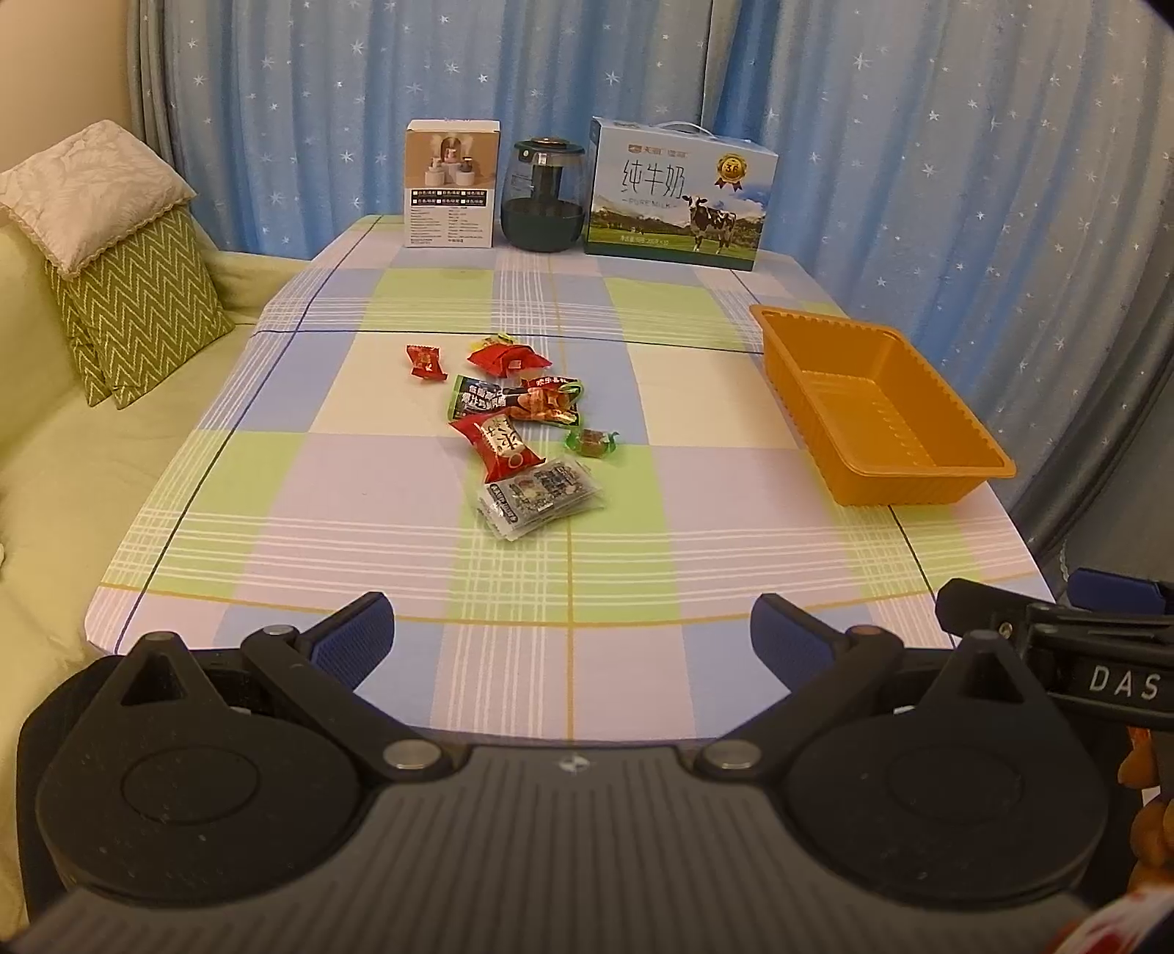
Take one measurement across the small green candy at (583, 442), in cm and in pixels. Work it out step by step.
Real size ≈ 4.2 cm
Endpoints: (564, 439), (615, 447)
Size in the image = √((615 - 564)² + (447 - 439)²) = 52 px
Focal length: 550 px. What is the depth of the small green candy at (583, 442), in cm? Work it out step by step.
Depth = focal length × real size / size in the image = 550 × 4.2 / 52 = 44.4 cm
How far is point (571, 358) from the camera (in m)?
0.556
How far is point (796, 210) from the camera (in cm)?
91.3
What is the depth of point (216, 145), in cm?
103.9
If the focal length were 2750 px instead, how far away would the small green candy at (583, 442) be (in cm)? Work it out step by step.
Depth = focal length × real size / size in the image = 2750 × 4.2 / 52 = 222.1 cm
